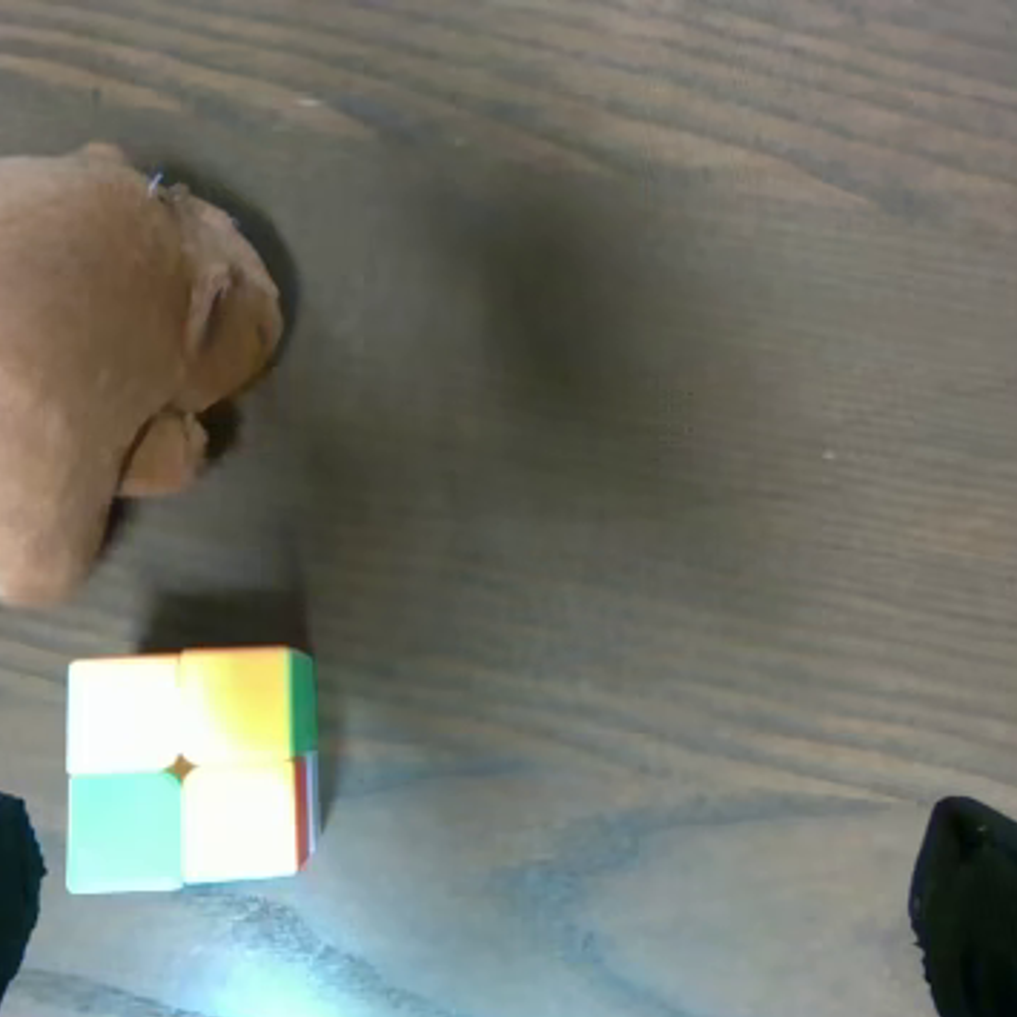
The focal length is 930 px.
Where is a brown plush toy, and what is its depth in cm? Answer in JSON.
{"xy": [1, 345], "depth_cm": 18.6}
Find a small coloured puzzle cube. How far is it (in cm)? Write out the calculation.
Location: (190, 726)
Endpoints: (185, 653), (194, 879)
Size in the image = √((194 - 185)² + (879 - 653)²) = 226 px
True size ≈ 4.8 cm
Depth = focal length × true size / size in the image = 930 × 4.8 / 226 = 19.8 cm
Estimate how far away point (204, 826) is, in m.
0.198
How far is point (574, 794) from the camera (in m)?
0.254
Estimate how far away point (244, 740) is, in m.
0.202
